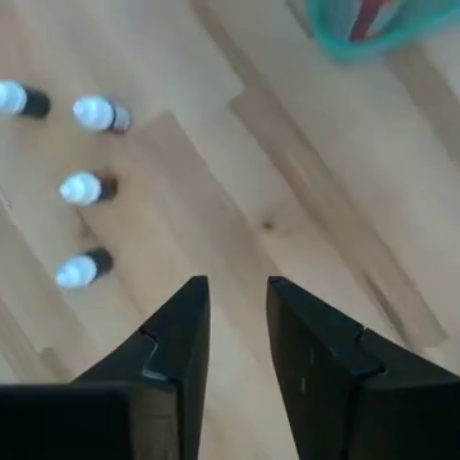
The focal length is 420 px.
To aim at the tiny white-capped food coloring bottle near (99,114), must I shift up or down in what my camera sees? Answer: Up
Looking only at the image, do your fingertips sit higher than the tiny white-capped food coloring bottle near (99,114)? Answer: No
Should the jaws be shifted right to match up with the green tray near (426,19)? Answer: Yes
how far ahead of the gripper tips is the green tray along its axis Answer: 91 millimetres
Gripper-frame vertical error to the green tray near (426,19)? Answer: 76 millimetres up
